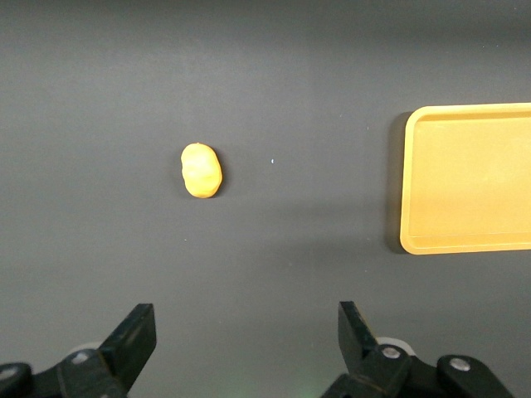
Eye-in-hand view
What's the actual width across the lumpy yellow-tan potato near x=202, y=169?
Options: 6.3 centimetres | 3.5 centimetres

6.3 centimetres

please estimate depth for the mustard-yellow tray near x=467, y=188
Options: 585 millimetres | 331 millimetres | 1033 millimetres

585 millimetres

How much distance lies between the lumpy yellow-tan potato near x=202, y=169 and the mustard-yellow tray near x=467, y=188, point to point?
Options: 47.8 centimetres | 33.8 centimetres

47.8 centimetres

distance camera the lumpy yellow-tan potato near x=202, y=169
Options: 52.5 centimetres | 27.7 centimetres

52.5 centimetres

